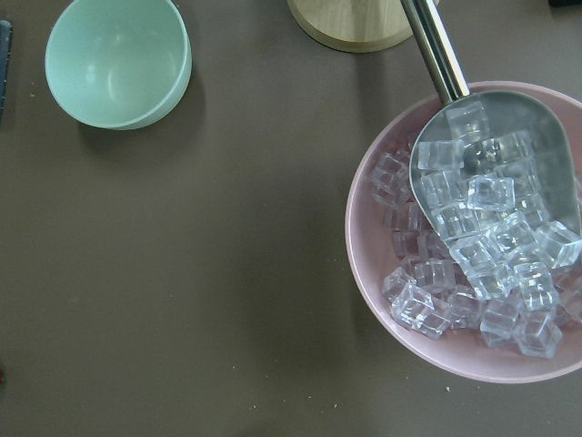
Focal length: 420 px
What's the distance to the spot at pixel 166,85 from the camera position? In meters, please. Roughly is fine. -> roughly 0.42 meters
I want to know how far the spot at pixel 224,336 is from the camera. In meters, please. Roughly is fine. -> roughly 0.39 meters
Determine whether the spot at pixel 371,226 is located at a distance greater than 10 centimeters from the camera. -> yes
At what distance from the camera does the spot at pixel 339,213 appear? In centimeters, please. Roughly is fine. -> roughly 38 centimeters
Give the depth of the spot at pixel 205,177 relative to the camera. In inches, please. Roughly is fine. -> roughly 16 inches
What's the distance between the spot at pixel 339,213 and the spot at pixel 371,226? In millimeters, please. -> roughly 45 millimeters
